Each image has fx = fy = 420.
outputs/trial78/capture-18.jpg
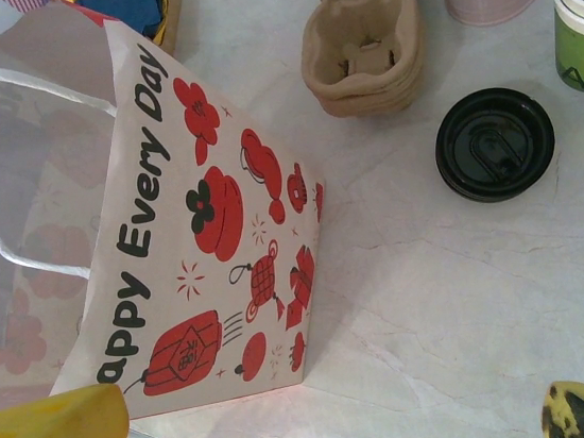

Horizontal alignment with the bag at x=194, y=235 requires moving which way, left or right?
Left.

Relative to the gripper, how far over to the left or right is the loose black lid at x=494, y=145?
About 13.9 cm right.

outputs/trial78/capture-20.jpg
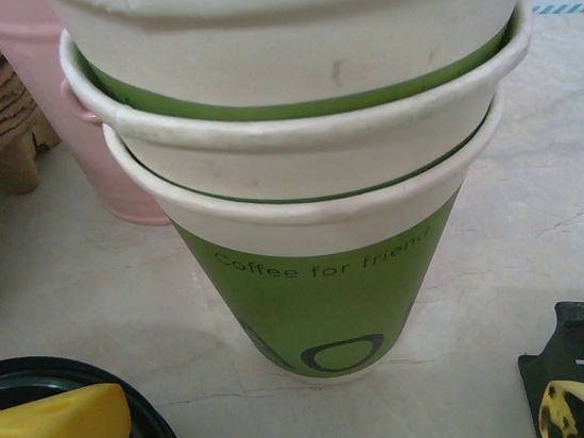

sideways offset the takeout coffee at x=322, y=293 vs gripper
From here, 0.3 cm left.

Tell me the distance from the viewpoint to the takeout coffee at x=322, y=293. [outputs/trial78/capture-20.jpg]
9.5 cm, roughly.

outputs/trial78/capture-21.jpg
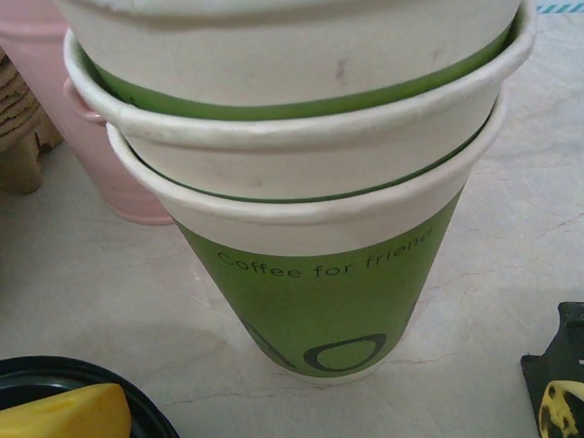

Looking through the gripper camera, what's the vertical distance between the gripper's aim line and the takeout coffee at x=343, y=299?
Offset is 1.8 cm up.

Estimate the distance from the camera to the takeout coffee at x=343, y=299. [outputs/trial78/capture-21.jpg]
Roughly 9.9 cm.

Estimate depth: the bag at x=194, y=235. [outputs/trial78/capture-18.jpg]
It's 23.3 cm away.

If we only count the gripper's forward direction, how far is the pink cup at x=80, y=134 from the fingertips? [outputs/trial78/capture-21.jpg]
Roughly 11.7 cm ahead of the tips.

